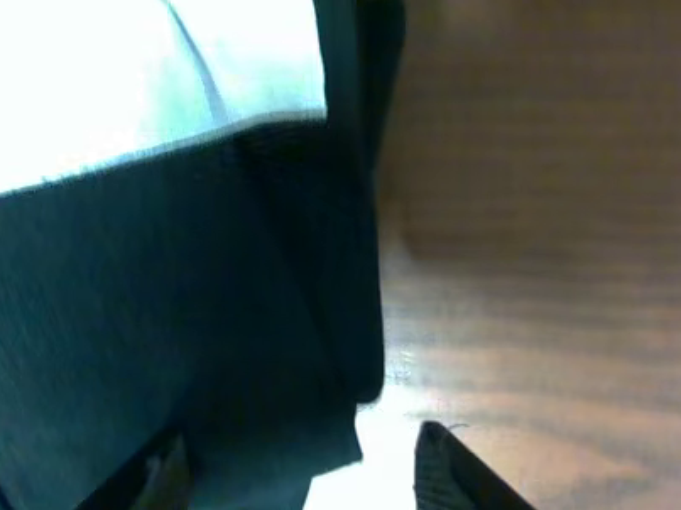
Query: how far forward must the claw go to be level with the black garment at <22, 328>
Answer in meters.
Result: 0.033 meters.
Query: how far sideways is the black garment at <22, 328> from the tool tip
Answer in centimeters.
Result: 6.1 centimeters to the left.
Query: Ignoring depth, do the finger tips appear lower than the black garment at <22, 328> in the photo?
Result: Yes.
